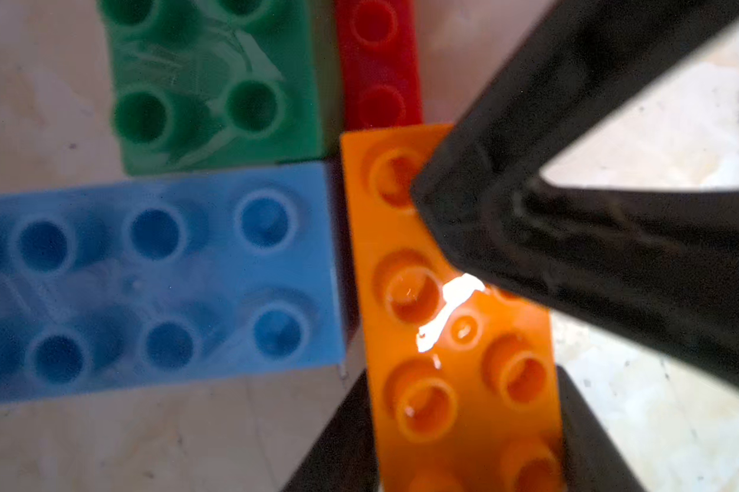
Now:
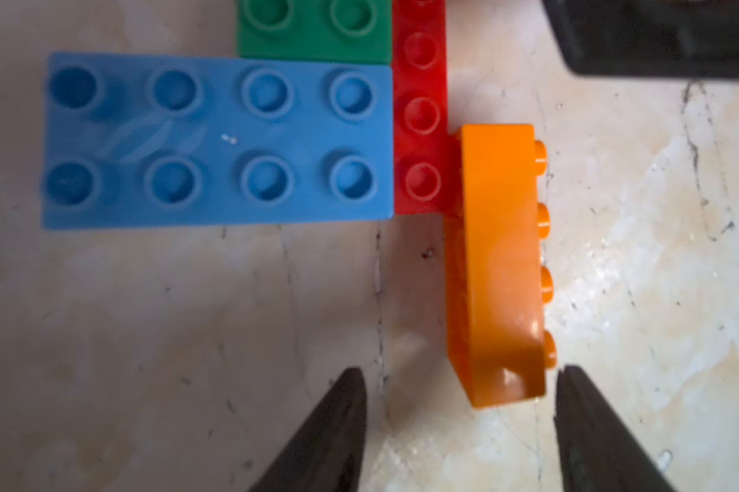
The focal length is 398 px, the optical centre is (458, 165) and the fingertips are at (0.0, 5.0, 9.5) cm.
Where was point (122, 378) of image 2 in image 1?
[87, 473]
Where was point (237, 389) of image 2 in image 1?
[202, 483]
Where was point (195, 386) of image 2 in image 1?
[159, 480]
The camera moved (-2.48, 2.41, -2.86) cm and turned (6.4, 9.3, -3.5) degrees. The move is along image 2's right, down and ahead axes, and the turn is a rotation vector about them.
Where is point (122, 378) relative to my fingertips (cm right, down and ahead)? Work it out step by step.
Match in image 1: (87, 473)
Lens distortion: small
Without the rotation = (87, 473) rotated by (-6.4, -9.3, 3.5) degrees = (-143, 598)
Disparity in x = -143 − 122 = -265 px
Pixels from centre = -143 − 458 = -601 px
Depth = (focal length × move right − pixels from centre × move ahead) / disparity = (398 × (-2.48) − (-601) × (-2.86)) / (-265) = (-987.04 − 1718.86) / (-265) = -2705.9 / (-265) = 10.2 cm
Right of the camera ≈ -8.7 cm
Down from the camera ≈ 5.1 cm
From the fingertips = (right, down, depth) − fingertips = (-8.7, 5.1, 10.2) − (0.0, 5.0, 9.5) = (-8.7, 0.1, 0.7) cm
Would the fingertips close on that exact spot? no
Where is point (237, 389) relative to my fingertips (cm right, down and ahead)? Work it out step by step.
Match in image 1: (202, 483)
Lens distortion: small
Without the rotation = (202, 483) rotated by (-6.4, -9.3, 3.5) degrees = (33, 597)
Disparity in y = 597 − 389 = 208 px
Pixels from centre = 597 − 165 = 432 px
Depth = (focal length × move down − pixels from centre × move ahead) / disparity = (398 × 2.41 − 432 × (-2.86)) / 208 = (959.18 − (-1235.52)) / 208 = 2194.7 / 208 = 10.6 cm
Right of the camera ≈ -5.9 cm
Down from the camera ≈ 5.6 cm
From the fingertips = (right, down, depth) − fingertips = (-5.9, 5.6, 10.6) − (0.0, 5.0, 9.5) = (-5.9, 0.6, 1.1) cm
Would the fingertips close on that exact spot? no
